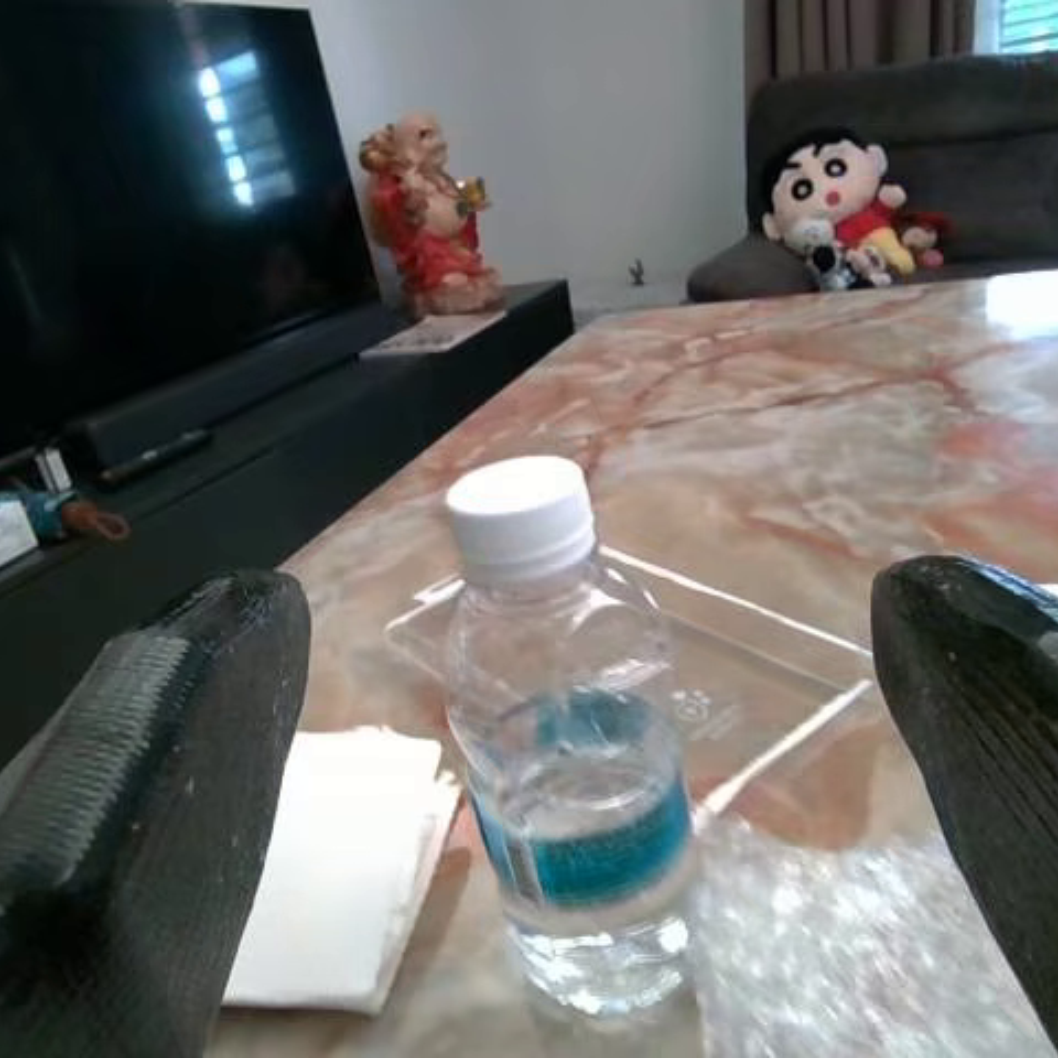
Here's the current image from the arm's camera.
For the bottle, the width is 49 mm.
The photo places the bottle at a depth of 199 mm.
